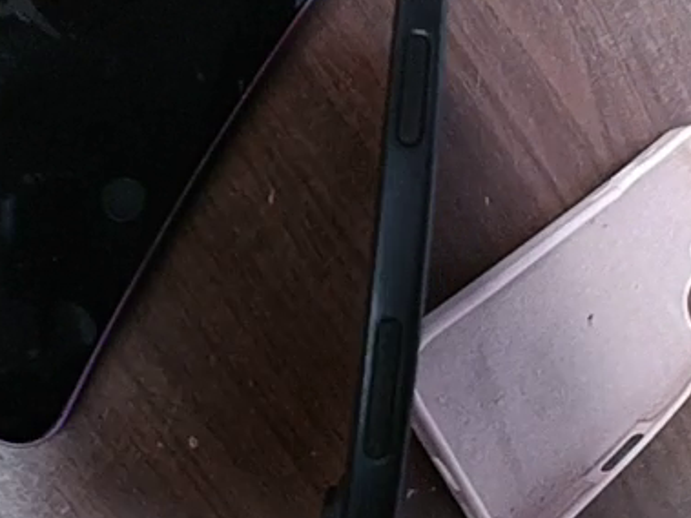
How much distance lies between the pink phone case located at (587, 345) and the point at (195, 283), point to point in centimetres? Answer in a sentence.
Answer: The pink phone case located at (587, 345) and the point at (195, 283) sit about 11.8 centimetres from each other.
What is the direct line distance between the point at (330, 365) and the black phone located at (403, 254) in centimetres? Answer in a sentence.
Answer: A string stretched from the point at (330, 365) to the black phone located at (403, 254) would measure 7.1 centimetres.
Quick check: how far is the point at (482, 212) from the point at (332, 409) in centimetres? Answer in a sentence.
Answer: Measured in 3D, the distance from the point at (482, 212) to the point at (332, 409) is 6.7 centimetres.
